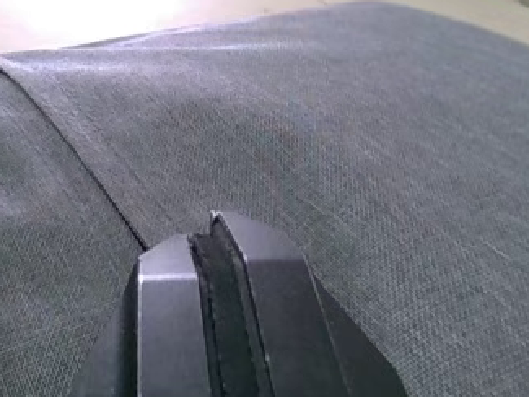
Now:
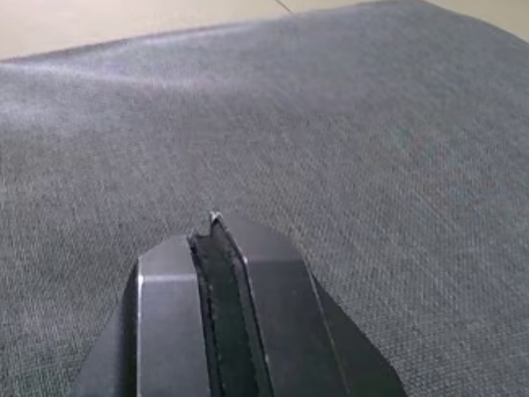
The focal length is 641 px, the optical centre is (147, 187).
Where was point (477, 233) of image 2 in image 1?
out of view
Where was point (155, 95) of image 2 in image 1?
[301, 66]
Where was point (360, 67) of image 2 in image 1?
[471, 50]
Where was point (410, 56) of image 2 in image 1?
[511, 43]
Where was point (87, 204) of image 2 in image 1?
[276, 134]
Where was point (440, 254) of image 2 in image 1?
out of view
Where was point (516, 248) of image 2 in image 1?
out of view
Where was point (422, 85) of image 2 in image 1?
out of view
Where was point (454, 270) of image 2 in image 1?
out of view
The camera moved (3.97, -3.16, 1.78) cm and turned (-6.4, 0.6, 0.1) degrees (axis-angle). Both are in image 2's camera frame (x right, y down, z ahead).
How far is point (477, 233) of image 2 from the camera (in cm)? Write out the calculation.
Match in image 1: out of view, so can't triangulate
Depth by eye: about 12.1 cm
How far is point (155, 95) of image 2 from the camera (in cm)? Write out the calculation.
Match in image 1: (301, 66)
Lens distortion: small
With the camera's turn undone = (301, 66) rotated by (6.4, -0.6, -0.1) degrees = (298, -10)
Shift in x = 298 - 155 = 143 px
Pixels from centre = 298 - 147 = 151 px
Depth = (focal length * move right - pixels from centre * move ahead) / shift = (641 * 3.97 - 151 * 1.78) / 143 = (2544.77 - 268.78) / 143 = 2275.99 / 143 = 15.9 cm
